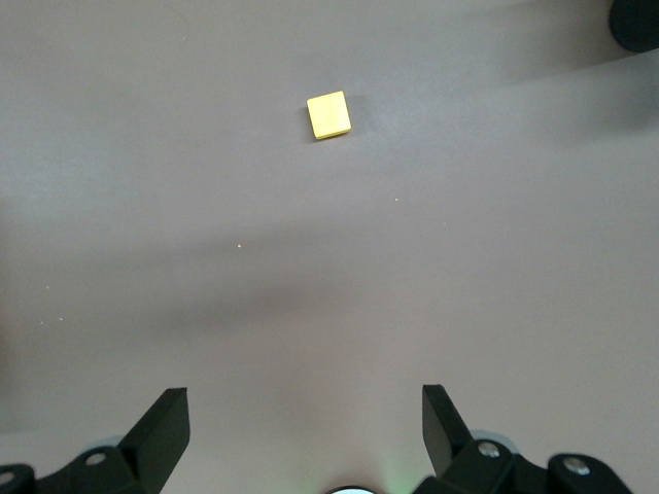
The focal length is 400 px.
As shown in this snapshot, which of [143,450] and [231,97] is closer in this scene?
[143,450]

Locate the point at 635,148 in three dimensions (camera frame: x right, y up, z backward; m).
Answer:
(0.439, 0.144, -0.570)

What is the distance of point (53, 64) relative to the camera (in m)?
0.553

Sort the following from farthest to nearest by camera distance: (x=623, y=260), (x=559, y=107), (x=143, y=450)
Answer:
(x=623, y=260)
(x=559, y=107)
(x=143, y=450)

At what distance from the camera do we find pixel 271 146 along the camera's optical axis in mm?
575

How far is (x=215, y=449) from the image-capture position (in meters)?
0.674

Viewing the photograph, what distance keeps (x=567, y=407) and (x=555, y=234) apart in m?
0.295

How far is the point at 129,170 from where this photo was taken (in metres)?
0.582

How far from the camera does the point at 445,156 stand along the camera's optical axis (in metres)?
0.576

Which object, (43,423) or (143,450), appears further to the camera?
(43,423)

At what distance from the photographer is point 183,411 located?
14.4cm

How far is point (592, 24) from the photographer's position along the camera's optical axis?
1.764ft

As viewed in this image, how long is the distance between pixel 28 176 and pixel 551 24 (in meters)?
0.777

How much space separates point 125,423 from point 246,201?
0.434 m

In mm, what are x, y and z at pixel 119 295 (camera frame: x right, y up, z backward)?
(-332, -74, -621)

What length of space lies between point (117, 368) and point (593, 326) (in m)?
0.768

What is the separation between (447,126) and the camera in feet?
1.863

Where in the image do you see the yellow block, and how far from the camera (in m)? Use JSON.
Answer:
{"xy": [328, 114], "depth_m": 0.522}
